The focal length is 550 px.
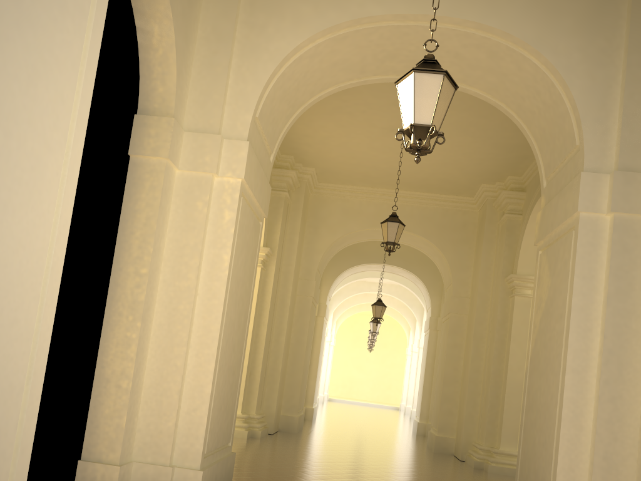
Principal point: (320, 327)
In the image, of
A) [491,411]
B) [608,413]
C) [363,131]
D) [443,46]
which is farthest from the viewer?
[491,411]

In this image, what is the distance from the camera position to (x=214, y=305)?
5.90 metres

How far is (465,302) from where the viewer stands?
14.1 meters

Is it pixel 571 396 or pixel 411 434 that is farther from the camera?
pixel 411 434

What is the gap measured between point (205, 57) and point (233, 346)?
327 centimetres

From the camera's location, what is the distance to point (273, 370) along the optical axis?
525 inches

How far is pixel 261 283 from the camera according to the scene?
12.7m

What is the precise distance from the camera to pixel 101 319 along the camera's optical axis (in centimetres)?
551

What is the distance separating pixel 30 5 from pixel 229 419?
5123 mm

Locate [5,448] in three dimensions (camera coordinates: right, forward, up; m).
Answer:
(-1.44, 2.51, -0.55)

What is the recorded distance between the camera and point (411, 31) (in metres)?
6.35

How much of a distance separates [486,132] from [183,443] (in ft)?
27.3

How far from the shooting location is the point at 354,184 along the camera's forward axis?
563 inches

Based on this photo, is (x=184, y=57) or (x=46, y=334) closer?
(x=46, y=334)

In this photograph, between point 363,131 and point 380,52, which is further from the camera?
point 363,131

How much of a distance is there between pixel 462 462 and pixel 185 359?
8670mm

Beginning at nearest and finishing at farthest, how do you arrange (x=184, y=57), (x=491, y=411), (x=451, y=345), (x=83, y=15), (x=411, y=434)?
(x=83, y=15)
(x=184, y=57)
(x=491, y=411)
(x=451, y=345)
(x=411, y=434)

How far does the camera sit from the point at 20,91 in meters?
2.32

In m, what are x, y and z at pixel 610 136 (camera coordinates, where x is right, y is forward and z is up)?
(3.04, 5.74, 2.00)

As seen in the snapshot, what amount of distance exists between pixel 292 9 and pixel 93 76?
408 cm

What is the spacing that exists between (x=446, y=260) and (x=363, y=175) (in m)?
3.11

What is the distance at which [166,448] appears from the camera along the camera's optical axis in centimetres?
569

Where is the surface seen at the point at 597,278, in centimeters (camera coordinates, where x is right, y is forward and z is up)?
(284, 562, 51)
